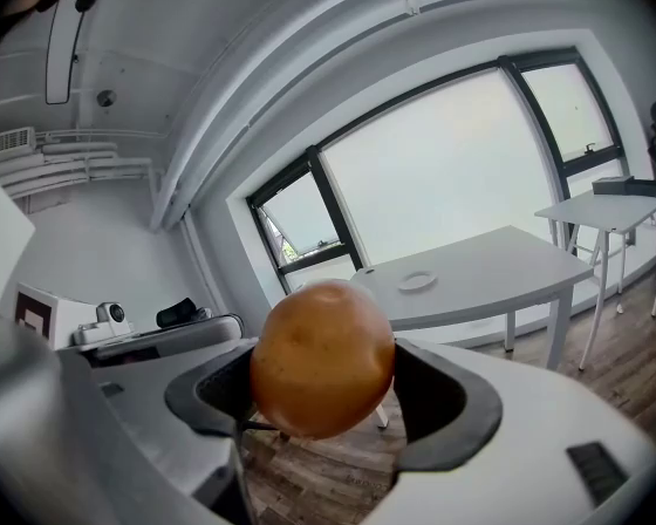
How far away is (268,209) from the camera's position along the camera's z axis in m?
1.807

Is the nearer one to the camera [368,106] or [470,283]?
[470,283]

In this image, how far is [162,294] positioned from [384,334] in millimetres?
2458

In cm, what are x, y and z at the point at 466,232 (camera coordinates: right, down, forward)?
(97.6, -19.5, 105.3)

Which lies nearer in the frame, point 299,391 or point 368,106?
point 299,391

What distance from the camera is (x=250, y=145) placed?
3.909 ft

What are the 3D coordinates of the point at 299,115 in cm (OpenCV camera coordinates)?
(-18.9, -97.6, 95.0)

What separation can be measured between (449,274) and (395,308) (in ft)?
0.782

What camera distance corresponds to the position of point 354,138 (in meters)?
1.169

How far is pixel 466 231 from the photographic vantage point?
105.0cm

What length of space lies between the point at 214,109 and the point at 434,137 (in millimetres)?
1389

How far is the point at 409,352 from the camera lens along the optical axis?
0.275ft

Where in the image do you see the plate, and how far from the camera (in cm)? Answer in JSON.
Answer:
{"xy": [416, 281], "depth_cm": 61.1}

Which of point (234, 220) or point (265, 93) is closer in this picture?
point (265, 93)

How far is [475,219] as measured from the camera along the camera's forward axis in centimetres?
99.8

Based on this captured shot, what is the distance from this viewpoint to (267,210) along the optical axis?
1818mm

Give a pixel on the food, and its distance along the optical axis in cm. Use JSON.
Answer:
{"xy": [323, 356], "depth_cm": 7.5}

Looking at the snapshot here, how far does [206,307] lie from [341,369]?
2.444 meters

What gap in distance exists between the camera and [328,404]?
68mm
